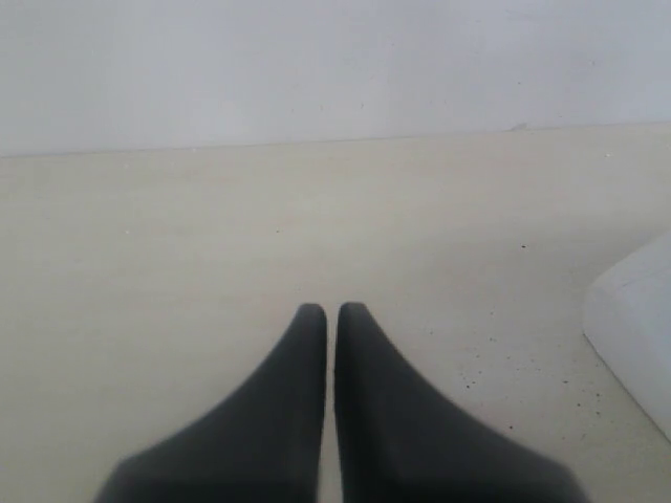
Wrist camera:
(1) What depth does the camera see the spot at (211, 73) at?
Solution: The depth is 60.6 centimeters.
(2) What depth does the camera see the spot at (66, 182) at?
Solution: The depth is 58.1 centimeters.
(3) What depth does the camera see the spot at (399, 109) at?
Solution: The depth is 64.9 centimeters.
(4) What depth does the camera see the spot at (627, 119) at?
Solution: The depth is 68.5 centimeters.
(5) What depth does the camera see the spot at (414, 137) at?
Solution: The depth is 66.8 centimeters.
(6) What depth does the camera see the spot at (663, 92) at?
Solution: The depth is 66.6 centimeters.
